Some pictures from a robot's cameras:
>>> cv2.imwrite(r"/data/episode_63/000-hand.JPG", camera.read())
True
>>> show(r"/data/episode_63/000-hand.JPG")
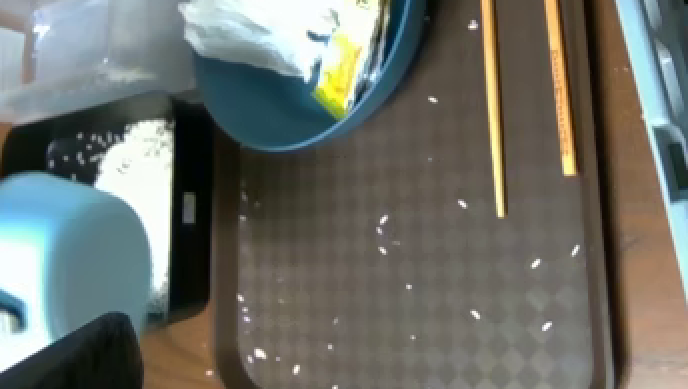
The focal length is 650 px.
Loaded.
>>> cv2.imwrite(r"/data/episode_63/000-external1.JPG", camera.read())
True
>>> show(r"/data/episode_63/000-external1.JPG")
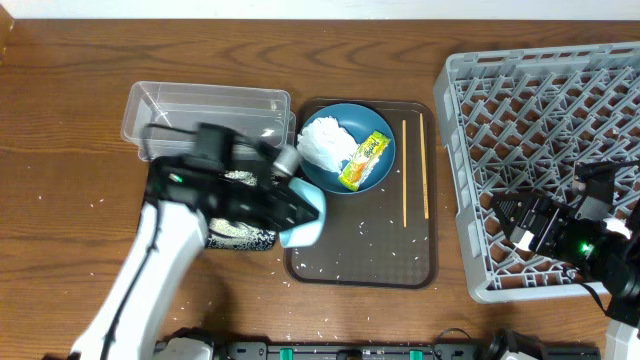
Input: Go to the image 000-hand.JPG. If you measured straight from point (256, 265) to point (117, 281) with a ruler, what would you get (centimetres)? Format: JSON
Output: {"estimate_cm": 14.4}
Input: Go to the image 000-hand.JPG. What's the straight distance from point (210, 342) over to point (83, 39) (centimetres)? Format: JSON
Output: {"estimate_cm": 35.0}
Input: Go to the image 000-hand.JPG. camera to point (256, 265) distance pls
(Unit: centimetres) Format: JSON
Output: {"estimate_cm": 50.5}
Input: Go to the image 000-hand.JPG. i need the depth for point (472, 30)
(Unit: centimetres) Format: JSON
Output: {"estimate_cm": 39.5}
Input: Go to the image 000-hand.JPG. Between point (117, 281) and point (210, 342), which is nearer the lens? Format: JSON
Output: {"estimate": "point (117, 281)"}
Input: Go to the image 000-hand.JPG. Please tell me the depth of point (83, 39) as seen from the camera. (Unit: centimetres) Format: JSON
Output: {"estimate_cm": 67.9}
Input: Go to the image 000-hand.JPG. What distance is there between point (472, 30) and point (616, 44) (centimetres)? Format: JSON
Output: {"estimate_cm": 9.3}
